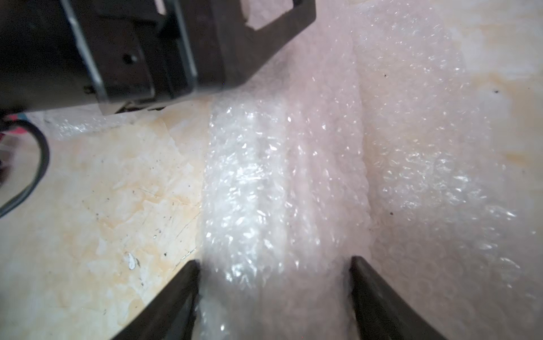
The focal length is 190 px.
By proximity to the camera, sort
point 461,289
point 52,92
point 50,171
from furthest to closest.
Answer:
point 50,171
point 461,289
point 52,92

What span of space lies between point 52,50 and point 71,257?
0.854 ft

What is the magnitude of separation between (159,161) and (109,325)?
15.4 centimetres

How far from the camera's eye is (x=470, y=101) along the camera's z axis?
5.69 inches

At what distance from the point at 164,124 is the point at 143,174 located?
2.41 inches

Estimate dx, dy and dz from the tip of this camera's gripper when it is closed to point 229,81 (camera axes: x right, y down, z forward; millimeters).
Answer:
(-14, -74, -39)

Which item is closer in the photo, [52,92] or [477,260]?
[52,92]

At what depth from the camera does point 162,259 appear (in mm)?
183

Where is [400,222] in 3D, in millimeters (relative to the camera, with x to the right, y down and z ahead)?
(90, 37, 136)

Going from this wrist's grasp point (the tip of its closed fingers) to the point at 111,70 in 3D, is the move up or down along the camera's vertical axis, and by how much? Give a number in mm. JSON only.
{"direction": "up", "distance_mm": 75}

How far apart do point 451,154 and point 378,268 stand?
9.3 cm

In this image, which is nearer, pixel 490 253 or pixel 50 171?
pixel 490 253

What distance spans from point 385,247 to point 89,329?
0.28 meters

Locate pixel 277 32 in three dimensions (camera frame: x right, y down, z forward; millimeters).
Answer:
(1, -51, 78)

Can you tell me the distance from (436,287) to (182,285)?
149 mm

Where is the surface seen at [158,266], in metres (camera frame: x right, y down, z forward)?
(-0.110, 0.089, 0.182)

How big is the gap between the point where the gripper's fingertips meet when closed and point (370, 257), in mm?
78

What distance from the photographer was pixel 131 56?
2.13 inches

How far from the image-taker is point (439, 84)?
0.15m

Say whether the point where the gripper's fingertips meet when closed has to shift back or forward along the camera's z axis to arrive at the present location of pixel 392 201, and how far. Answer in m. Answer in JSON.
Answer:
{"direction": "forward", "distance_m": 0.046}

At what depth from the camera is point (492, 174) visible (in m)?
0.13

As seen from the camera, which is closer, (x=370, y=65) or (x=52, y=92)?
(x=52, y=92)

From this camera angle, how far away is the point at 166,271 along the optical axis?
178 mm

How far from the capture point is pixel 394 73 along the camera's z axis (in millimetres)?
169

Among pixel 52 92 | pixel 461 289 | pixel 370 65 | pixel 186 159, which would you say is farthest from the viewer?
pixel 186 159

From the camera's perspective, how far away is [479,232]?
12.1 centimetres

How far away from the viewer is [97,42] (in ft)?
0.16
